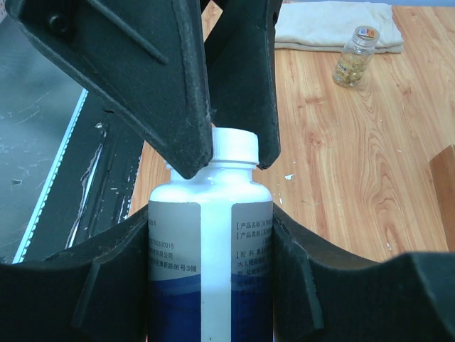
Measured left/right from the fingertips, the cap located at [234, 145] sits 1cm right.
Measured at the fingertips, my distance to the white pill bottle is 6cm.
